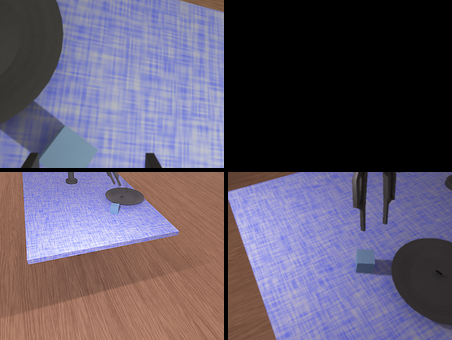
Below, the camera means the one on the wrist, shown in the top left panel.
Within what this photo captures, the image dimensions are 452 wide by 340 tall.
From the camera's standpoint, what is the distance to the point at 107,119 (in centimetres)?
31.4

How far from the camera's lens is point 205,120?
363mm

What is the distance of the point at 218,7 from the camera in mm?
1465

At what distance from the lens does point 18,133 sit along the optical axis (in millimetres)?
275

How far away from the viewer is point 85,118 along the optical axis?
0.305 meters

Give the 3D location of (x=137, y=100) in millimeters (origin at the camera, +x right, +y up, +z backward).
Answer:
(37, -25, -335)

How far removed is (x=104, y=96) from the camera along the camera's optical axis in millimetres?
320

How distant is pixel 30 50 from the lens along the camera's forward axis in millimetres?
293

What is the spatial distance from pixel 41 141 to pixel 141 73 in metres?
0.175

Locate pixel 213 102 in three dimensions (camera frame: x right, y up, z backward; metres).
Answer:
(0.166, -0.031, -0.375)

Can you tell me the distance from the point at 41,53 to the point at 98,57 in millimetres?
84

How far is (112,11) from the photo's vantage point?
355mm

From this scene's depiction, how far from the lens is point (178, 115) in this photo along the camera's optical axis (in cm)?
35.0

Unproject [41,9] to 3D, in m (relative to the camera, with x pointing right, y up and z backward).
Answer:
(-0.099, 0.104, -0.304)

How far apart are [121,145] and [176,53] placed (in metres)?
0.178
